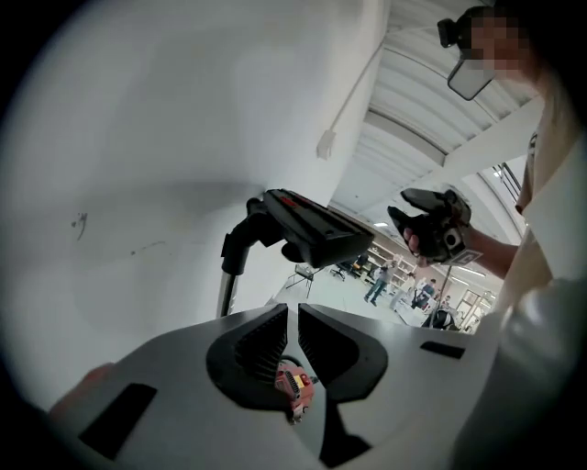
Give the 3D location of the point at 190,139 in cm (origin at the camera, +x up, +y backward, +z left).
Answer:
(9.9, -10.6, 10.8)

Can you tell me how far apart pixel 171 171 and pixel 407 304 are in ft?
18.61

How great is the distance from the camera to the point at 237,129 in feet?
0.49

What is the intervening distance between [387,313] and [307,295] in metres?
2.69

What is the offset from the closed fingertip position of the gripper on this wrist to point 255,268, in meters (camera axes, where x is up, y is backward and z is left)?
(-0.072, -0.404, 0.157)

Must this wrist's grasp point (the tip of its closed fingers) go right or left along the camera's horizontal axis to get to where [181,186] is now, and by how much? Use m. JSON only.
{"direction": "left", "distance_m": 0.135}

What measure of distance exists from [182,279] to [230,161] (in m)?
0.20

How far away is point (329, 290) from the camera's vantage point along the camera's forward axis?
322.4cm

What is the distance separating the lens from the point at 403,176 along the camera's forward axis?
2.05m

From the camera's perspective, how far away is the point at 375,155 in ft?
6.59

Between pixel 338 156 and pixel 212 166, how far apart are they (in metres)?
1.08

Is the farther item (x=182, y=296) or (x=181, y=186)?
(x=182, y=296)

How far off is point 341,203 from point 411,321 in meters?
5.05

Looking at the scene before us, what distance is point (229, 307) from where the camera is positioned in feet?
0.77

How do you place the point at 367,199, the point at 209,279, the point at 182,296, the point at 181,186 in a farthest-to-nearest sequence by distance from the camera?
the point at 367,199 > the point at 209,279 > the point at 182,296 > the point at 181,186

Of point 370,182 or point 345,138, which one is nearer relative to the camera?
point 345,138

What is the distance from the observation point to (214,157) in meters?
0.15

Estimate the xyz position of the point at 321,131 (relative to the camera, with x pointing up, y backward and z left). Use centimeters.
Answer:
(36.5, -41.3, -9.5)

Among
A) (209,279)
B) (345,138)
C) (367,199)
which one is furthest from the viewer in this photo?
(367,199)

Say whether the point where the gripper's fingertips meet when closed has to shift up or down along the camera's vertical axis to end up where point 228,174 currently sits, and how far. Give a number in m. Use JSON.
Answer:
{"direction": "up", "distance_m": 0.144}

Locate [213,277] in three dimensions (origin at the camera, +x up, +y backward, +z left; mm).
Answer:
(-91, -270, 176)

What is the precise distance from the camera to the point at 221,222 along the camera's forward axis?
0.728 ft

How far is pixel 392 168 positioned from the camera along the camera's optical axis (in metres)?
2.04

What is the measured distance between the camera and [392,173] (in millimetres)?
2193

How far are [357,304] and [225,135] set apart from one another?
3884 mm

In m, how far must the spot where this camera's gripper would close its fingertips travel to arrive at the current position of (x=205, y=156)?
0.19

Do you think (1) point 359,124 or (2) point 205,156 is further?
(1) point 359,124
